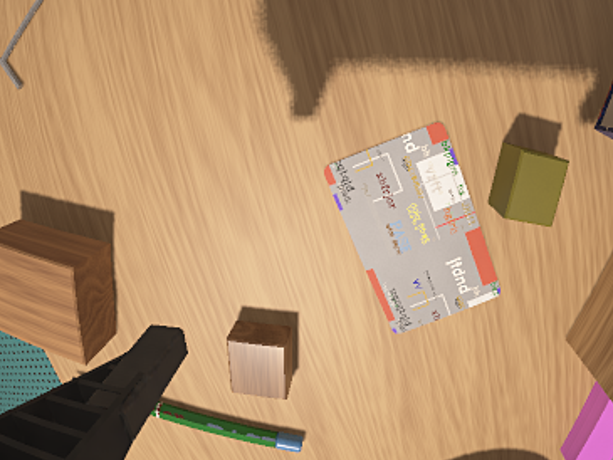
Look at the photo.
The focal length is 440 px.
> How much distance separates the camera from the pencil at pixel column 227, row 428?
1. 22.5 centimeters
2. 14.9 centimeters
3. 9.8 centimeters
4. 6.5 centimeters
1. 22.5 centimeters
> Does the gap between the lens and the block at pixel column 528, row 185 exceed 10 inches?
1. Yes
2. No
2. No
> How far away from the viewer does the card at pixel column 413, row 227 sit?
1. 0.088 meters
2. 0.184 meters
2. 0.184 meters
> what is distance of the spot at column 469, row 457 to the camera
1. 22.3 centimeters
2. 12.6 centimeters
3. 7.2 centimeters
1. 22.3 centimeters
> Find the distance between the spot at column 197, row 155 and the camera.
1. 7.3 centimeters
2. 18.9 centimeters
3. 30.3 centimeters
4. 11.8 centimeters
2. 18.9 centimeters
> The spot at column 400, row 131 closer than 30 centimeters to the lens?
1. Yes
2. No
1. Yes
